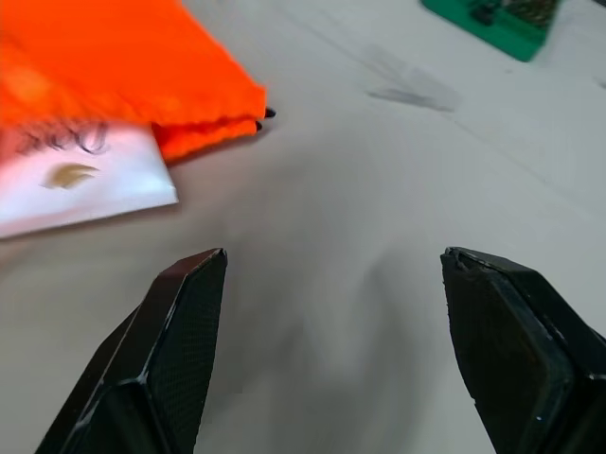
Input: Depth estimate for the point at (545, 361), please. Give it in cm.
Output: Depth: 5.9 centimeters.
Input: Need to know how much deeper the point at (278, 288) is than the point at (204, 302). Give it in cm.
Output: The point at (278, 288) is farther by 4.3 centimeters.
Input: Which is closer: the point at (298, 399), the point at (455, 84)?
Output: That would be the point at (298, 399).
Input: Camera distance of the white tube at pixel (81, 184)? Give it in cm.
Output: That's 12.3 centimeters.
